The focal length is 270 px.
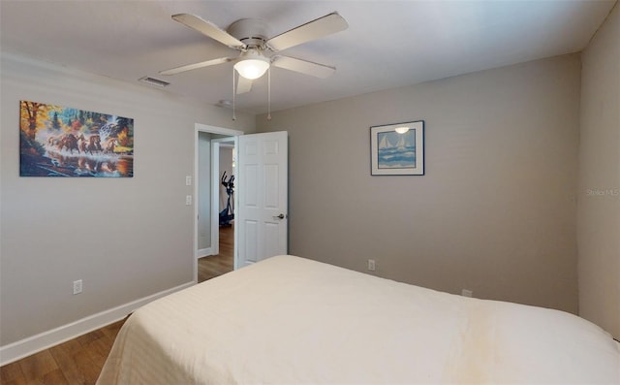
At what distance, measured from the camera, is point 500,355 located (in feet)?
3.05

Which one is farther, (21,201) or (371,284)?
(21,201)

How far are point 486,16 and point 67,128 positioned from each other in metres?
3.16

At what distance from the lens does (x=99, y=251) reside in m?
2.52

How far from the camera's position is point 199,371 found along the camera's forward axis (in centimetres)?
93

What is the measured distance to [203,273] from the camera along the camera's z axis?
155 inches

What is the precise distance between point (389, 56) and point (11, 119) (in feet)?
9.43

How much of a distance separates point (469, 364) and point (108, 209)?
9.75 ft

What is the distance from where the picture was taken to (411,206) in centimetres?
274

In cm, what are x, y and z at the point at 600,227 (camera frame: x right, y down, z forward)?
(174, 21, 164)

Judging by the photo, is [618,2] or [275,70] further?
[275,70]

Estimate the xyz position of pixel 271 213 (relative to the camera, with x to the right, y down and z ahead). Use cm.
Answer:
(-49, 28, 353)

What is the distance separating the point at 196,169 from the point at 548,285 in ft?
11.7

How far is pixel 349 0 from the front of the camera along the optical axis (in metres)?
1.44

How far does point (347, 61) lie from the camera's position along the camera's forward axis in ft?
7.19

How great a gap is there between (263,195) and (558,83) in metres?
3.04

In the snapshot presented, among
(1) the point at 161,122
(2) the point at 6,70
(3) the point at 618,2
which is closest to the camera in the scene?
(3) the point at 618,2

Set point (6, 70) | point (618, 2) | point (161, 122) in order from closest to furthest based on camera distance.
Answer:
1. point (618, 2)
2. point (6, 70)
3. point (161, 122)

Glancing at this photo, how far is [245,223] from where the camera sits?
376 centimetres

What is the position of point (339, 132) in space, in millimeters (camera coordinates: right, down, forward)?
(345, -702, 3191)

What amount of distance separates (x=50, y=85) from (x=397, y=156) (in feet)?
10.1

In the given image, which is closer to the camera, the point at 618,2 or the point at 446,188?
the point at 618,2

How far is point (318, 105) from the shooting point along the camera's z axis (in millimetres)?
3336
